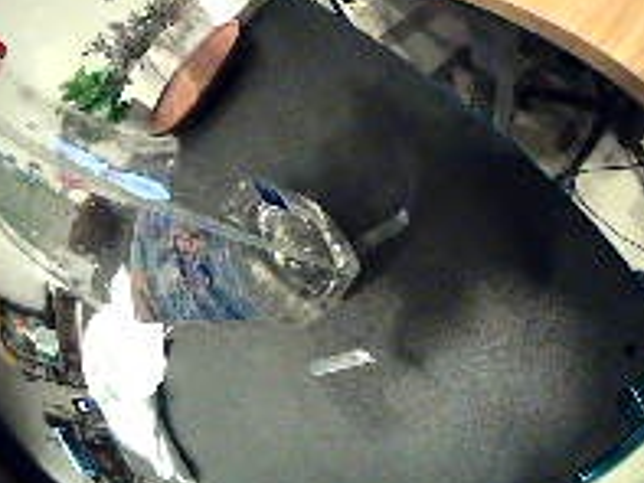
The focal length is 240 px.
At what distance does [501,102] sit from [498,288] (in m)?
0.528

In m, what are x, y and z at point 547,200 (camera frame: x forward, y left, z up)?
(0.109, -0.132, 0.013)

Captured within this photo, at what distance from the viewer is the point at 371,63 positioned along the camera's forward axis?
19.3 cm

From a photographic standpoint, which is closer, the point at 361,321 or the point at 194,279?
the point at 194,279

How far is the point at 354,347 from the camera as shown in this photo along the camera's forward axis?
0.167 meters

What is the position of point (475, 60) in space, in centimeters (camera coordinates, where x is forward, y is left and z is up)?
(33.6, -31.0, 34.7)

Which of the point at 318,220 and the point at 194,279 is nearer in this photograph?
the point at 194,279

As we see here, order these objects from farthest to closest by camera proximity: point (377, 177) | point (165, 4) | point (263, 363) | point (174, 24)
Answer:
point (174, 24), point (165, 4), point (263, 363), point (377, 177)

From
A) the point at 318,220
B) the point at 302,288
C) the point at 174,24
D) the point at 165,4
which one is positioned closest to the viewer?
the point at 302,288

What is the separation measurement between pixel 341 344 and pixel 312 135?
0.177 meters

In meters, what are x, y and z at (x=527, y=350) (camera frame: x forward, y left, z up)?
(0.110, -0.109, -0.073)

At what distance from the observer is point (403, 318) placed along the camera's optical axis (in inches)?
6.00

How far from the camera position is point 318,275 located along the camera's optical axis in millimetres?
123

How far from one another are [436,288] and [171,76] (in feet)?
2.070

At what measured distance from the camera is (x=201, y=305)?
9.7cm

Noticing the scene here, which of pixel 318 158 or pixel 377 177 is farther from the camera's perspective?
pixel 318 158

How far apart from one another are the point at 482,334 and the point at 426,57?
1.016 meters

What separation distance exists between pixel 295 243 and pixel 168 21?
659 mm

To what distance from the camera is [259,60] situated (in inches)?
12.16

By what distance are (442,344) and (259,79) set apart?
362 mm

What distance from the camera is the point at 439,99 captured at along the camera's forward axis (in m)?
0.152

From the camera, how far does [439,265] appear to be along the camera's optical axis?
0.472ft

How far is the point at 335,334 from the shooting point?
0.579 ft
